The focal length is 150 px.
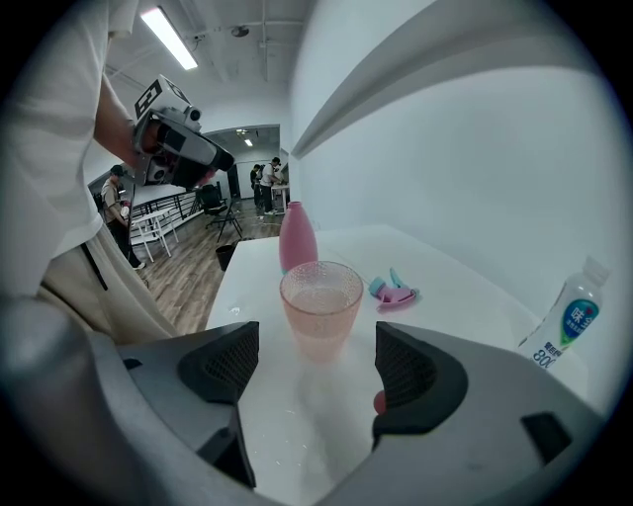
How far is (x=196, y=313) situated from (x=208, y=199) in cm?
371.4

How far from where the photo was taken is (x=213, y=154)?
5.95 inches

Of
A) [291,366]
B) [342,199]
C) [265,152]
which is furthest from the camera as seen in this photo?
[265,152]

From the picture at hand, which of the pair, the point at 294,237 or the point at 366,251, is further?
the point at 366,251

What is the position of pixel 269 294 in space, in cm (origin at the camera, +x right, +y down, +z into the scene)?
(-8.4, 7.9, 26.8)

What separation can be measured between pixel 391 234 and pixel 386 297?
0.361m

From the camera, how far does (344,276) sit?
160 mm

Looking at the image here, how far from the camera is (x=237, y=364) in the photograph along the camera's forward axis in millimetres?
62

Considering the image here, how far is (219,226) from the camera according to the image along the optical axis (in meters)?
3.646

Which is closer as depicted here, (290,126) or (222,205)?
(290,126)

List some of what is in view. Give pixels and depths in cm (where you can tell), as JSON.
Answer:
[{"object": "pink bottle-shaped container", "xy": [297, 237], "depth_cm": 28.0}, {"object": "pink textured glass cup", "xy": [321, 306]}, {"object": "small plastic water bottle", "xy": [566, 321]}]

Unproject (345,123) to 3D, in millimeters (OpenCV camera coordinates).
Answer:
(237, -974, 911)

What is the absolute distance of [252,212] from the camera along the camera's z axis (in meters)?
4.591

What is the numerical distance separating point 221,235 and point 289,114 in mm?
3110

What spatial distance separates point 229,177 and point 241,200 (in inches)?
35.78

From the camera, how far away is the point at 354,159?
0.912m

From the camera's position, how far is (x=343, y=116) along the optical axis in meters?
0.915

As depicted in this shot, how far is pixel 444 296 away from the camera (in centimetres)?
23.0
